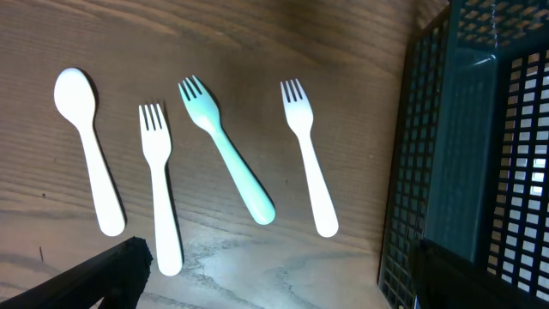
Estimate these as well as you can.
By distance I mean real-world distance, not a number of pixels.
- need distance pixel 293,96 to pixel 23,228
Roughly is fine. Don't use digits.
- Twenty-eight centimetres.
- In three-dimensional space, how far apart are pixel 339,45 and pixel 442,37? Roughly is fine. Don't use digits.
- Nine centimetres.
- So how far away from us is pixel 339,45 in this picture? Roughly is fine. Don't use digits.
- Twenty-eight centimetres.
- Pixel 442,37 further away than pixel 322,132?
- Nope.
- Looking at this photo, what's the depth of pixel 23,228? Roughly is fine. Don't use digits.
- Twenty-six centimetres.
- Give the depth of pixel 177,118 relative to the camera. Roughly is fine. Don't use digits.
- Twenty-seven centimetres.
- I'd like to know the distance between pixel 322,132 and pixel 243,112. Roughly is fine. Don't use digits.
- Eight centimetres.
